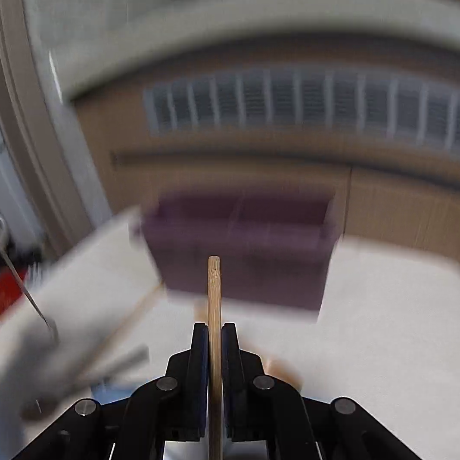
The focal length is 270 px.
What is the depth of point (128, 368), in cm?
24.3
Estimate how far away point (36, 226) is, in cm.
152.5
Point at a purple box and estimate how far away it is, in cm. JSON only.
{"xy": [241, 250], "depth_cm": 22.1}
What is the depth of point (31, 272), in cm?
123.6
